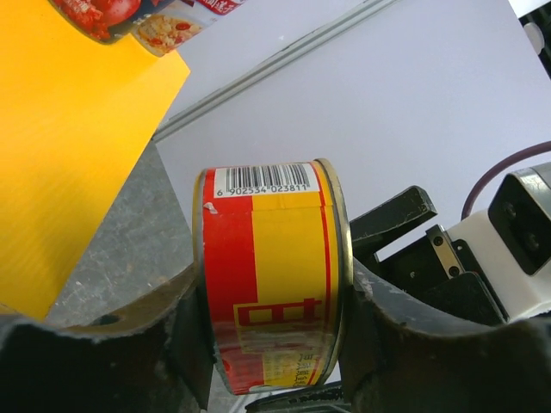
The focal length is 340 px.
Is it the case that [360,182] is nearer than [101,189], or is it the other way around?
[101,189]

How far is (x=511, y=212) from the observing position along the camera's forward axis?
0.541 ft

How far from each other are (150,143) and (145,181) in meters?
0.153

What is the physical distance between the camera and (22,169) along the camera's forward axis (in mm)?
143

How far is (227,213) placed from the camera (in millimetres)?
98

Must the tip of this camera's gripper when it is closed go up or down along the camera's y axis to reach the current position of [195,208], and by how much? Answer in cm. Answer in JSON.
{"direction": "up", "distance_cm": 1.8}

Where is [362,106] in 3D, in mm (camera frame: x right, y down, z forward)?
(206, -250, 840)

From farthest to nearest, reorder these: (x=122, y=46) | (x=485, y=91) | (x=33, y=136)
(x=485, y=91) > (x=122, y=46) > (x=33, y=136)

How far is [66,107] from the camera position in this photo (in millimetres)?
183

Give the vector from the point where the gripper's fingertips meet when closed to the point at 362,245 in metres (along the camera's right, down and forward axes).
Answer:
(0.052, 0.005, 0.056)

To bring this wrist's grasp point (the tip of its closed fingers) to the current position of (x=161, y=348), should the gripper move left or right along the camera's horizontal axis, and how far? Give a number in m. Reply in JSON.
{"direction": "left", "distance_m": 0.022}

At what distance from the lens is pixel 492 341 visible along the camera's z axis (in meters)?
0.038

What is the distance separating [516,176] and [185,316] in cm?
15.5

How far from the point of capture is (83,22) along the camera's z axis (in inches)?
8.75

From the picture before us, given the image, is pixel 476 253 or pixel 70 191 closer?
pixel 70 191

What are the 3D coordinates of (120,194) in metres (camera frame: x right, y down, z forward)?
(-0.348, -0.024, 0.727)

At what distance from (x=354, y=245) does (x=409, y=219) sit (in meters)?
0.035

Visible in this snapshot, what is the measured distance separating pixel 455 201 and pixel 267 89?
55.4 cm

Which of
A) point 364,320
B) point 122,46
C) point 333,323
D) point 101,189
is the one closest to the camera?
point 364,320

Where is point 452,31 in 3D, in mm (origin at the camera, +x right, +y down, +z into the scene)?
(405, -412, 784)

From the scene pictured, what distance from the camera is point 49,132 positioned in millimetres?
165

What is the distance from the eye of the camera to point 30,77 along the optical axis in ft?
0.556

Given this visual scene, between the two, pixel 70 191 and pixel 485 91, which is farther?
pixel 485 91

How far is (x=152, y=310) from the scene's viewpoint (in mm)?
80

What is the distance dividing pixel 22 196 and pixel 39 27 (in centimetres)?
11.7

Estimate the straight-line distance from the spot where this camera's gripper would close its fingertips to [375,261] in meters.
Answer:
0.096

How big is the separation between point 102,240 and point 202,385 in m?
0.610
